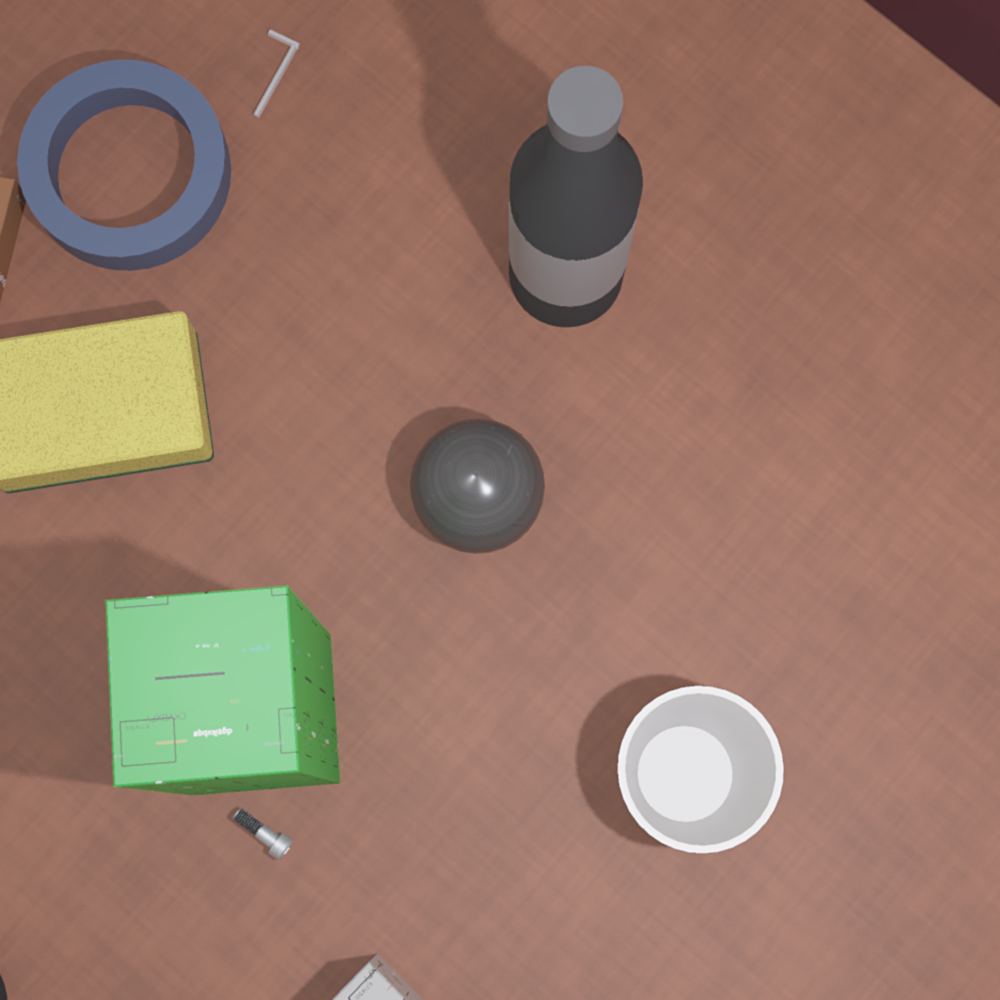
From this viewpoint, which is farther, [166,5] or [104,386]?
[166,5]

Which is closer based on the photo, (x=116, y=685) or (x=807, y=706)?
(x=116, y=685)

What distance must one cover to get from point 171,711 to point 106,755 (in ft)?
0.67

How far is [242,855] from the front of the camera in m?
0.92

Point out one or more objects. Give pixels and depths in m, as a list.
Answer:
- bolt (264, 834): 0.909 m

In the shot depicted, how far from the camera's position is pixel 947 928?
2.988 ft

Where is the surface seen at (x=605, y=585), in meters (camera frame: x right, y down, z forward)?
(0.053, 0.043, 0.941)

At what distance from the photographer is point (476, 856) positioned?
3.009 ft

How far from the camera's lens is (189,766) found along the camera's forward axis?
2.412ft

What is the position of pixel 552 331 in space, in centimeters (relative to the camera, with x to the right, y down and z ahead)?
(2.7, -8.8, 96.4)

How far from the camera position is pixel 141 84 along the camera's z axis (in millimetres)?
963

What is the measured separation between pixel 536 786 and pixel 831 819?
14.7 centimetres

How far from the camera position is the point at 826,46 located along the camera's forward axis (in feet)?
3.25

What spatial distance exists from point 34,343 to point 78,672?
0.545 feet

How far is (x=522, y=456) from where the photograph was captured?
0.90 meters

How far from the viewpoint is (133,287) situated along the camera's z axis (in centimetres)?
96.8

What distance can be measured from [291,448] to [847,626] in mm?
297
